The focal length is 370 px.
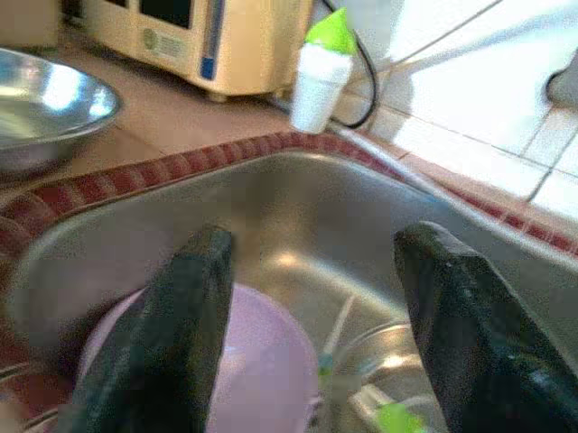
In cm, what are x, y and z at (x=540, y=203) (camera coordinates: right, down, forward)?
(25.9, -0.8, 37.0)

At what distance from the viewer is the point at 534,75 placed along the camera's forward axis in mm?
346

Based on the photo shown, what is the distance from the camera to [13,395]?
9.8cm

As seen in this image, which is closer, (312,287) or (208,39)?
(208,39)

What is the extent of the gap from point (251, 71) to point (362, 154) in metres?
0.138

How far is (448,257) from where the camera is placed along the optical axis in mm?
75

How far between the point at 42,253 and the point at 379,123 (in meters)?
0.366

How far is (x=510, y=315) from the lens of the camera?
6.1 centimetres

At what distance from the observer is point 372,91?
41.0cm

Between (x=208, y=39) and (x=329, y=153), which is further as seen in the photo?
(x=329, y=153)

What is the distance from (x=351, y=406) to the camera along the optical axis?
0.235 meters

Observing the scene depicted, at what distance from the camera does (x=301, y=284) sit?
15.07 inches

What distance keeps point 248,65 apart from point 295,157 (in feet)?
0.324

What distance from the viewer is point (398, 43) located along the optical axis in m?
0.397

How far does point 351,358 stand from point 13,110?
0.279 metres

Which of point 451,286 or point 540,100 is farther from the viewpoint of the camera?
point 540,100

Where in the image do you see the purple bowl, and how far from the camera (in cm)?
[263, 362], 26.7 cm

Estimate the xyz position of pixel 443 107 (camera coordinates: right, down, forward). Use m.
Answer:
(0.169, -0.113, 0.393)
